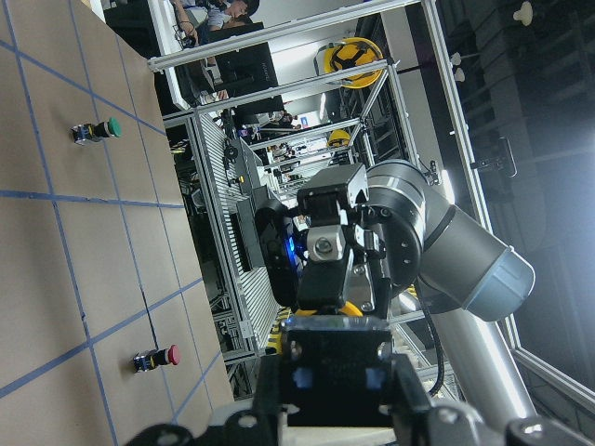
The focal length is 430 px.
From where the camera stands, is the spot at (270,319) or the spot at (477,208) closer?
The spot at (477,208).

Quick one: the spot at (474,281) or the spot at (301,386), which is farther out from the camera?
The spot at (474,281).

Depth estimate for the spot at (238,139), please.
Roughly 101.0 inches.

